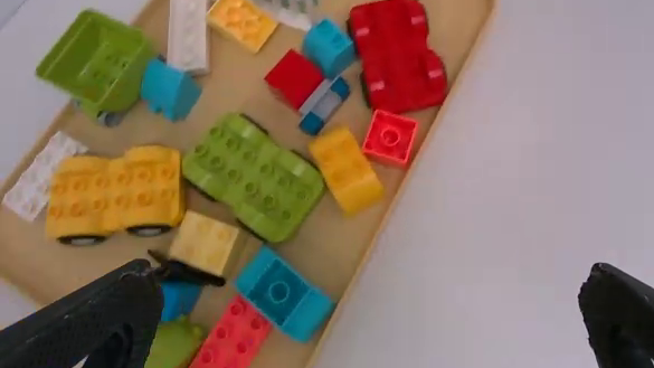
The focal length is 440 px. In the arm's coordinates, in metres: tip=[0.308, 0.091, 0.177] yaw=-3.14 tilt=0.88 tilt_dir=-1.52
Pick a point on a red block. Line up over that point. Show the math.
Red block: pixel (225, 356)
Spot straight below the gripper: (389, 310)
Error right in the picture ≈ -0.104 m
Error up in the picture ≈ -0.027 m
Picture right, in the arm's axes = (cos(yaw), sin(yaw)) = (cos(-3.14), sin(-3.14)) = (-1.000, -0.002)
Picture up, in the arm's axes = (-sin(yaw), cos(yaw)) = (0.002, -1.000)
Move = error right × picture right + error up × picture up = -0.104 × (-1.000, -0.002) + (-0.027) × (0.002, -1.000) = (0.104, 0.027) m
Target = tip + move = (0.308, 0.091) + (0.104, 0.027) = (0.412, 0.118) m
Length of the move = √(0.104² + 0.027²) = 0.107 m
Lined up before moving (within 0.02 m)? 0.107 ≥ 0.02, so no
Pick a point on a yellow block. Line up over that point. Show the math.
Yellow block: pixel (351, 179)
Spot straight below the gripper: (389, 310)
Error right in the picture ≈ -0.024 m
Error up in the picture ≈ 0.083 m
Picture right, in the arm's axes = (cos(yaw), sin(yaw)) = (cos(-3.14), sin(-3.14)) = (-1.000, -0.002)
Picture up, in the arm's axes = (-sin(yaw), cos(yaw)) = (0.002, -1.000)
Move = error right × picture right + error up × picture up = -0.024 × (-1.000, -0.002) + 0.083 × (0.002, -1.000) = (0.024, -0.083) m
Target = tip + move = (0.308, 0.091) + (0.024, -0.083) = (0.332, 0.008) m
Length of the move = √(0.024² + (-0.083)²) = 0.086 m
Lined up before moving (within 0.02 m)? 0.086 ≥ 0.02, so no
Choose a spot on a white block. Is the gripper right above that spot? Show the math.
White block: pixel (187, 52)
Spot straight below the gripper: (389, 310)
Error right in the picture ≈ -0.158 m
Error up in the picture ≈ 0.192 m
Picture right, in the arm's axes = (cos(yaw), sin(yaw)) = (cos(-3.14), sin(-3.14)) = (-1.000, -0.002)
Picture up, in the arm's axes = (-sin(yaw), cos(yaw)) = (0.002, -1.000)
Move = error right × picture right + error up × picture up = -0.158 × (-1.000, -0.002) + 0.192 × (0.002, -1.000) = (0.158, -0.192) m
Target = tip + move = (0.308, 0.091) + (0.158, -0.192) = (0.466, -0.101) m
Length of the move = √(0.158² + (-0.192)²) = 0.249 m
Lined up (within 0.02 m)? 0.249 ≥ 0.02, so no
